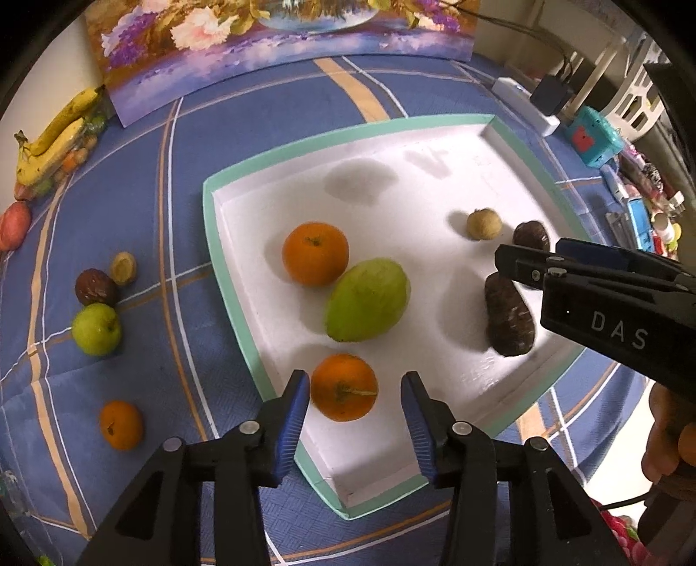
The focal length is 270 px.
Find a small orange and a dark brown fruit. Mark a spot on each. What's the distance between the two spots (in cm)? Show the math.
Small orange: pixel (315, 250), depth ≈ 13.9 cm
Dark brown fruit: pixel (511, 331), depth ≈ 14.0 cm
Offset in the image plane ≈ 12.4 cm
Depth offset = 14.0 − 13.9 = 0.1 cm
Straight-line distance = √(offset in the image plane² + depth offset²) = √(12.4² + 0.1²) = 12.4 cm
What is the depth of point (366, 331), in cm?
13.3
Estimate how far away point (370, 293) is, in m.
0.130
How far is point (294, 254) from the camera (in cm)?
14.0
